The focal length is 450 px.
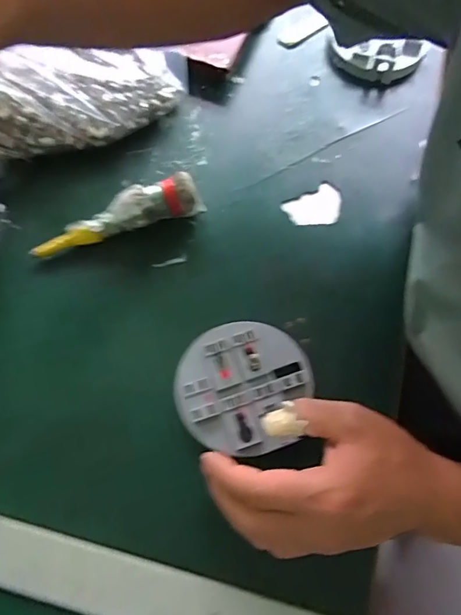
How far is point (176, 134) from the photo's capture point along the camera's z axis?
0.449m

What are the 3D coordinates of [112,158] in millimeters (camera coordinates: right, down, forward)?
(-116, -147, 440)

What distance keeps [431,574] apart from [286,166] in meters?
0.444

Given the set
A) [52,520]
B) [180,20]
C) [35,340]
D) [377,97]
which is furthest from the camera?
[377,97]

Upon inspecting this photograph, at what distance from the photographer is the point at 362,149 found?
44.6cm

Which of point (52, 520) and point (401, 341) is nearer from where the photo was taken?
point (52, 520)

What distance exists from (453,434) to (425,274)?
0.422ft

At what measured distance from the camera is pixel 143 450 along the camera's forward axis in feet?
1.250

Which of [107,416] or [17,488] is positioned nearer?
[17,488]

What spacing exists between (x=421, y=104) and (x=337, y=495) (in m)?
0.392

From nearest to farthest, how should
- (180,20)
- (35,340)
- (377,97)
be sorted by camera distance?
(180,20) → (35,340) → (377,97)

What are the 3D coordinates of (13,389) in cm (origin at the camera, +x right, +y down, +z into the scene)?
(-18.2, 6.9, 37.5)

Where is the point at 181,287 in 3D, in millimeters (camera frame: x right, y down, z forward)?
(-44, -18, 405)

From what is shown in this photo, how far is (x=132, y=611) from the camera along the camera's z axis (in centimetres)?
31.1

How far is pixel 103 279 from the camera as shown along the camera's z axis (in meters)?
0.397

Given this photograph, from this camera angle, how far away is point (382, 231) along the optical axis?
41.8 cm

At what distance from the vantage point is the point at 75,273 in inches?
15.55

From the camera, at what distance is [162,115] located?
44.8cm

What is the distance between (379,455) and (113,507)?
208 mm

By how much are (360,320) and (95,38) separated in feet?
0.973

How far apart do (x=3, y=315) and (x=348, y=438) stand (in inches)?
11.58

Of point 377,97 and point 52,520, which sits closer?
point 52,520

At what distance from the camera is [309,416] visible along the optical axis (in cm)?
29.9
